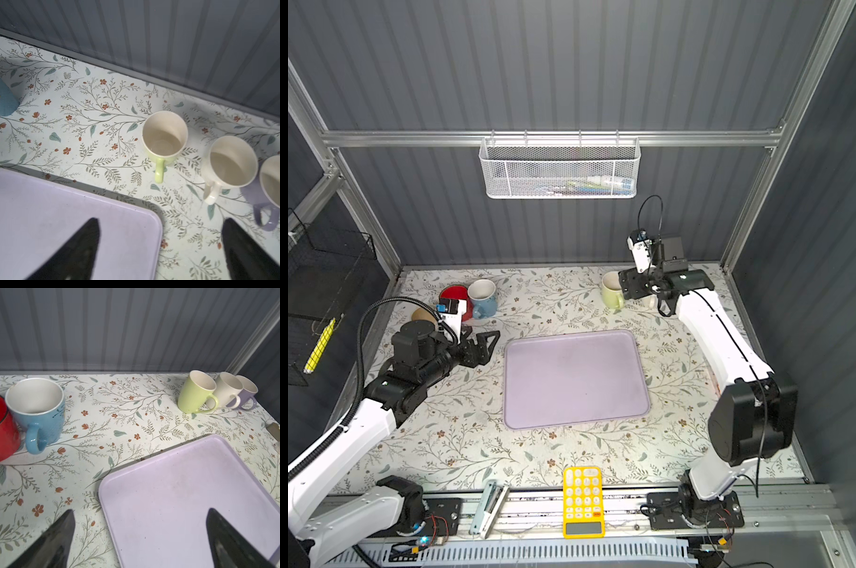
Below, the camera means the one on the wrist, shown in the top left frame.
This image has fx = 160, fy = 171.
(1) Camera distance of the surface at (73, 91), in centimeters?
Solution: 44.3 centimeters
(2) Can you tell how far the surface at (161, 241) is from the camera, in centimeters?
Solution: 30.1 centimeters
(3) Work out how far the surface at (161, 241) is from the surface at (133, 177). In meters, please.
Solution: 0.129 meters
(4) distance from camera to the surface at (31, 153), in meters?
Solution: 0.390 meters
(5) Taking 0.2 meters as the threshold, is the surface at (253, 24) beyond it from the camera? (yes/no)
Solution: yes
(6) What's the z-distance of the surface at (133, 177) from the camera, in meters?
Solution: 0.349 meters
